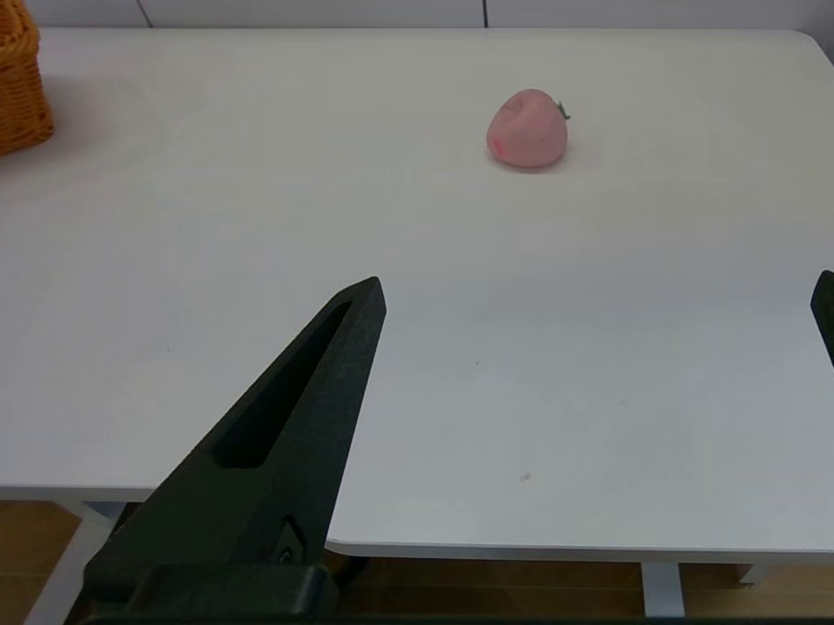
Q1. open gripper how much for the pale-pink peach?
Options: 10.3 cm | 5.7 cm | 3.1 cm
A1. 5.7 cm

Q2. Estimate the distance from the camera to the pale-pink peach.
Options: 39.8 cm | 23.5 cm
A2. 39.8 cm

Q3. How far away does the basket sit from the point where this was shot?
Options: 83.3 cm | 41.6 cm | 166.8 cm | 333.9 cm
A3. 41.6 cm

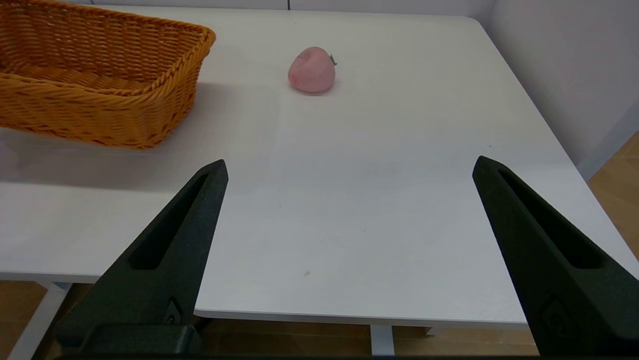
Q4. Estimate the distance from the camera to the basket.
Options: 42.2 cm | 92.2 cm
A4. 42.2 cm

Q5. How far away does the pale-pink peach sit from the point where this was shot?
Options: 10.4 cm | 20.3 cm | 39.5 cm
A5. 39.5 cm

